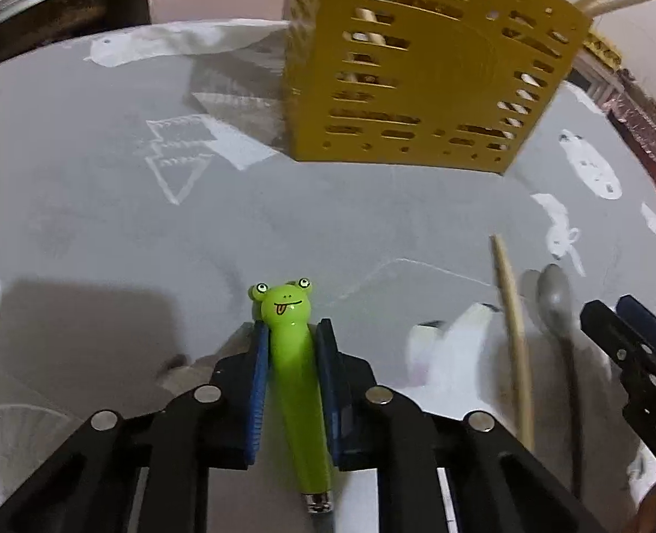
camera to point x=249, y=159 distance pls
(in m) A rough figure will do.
Close to 0.16 m.

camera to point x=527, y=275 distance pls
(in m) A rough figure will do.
Close to 0.17 m.

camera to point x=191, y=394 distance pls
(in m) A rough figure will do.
Close to 0.08 m.

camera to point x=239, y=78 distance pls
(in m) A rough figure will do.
Close to 0.20 m.

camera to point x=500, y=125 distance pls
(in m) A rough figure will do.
Close to 0.17 m.

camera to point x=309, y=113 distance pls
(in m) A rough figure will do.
Close to 0.15 m.

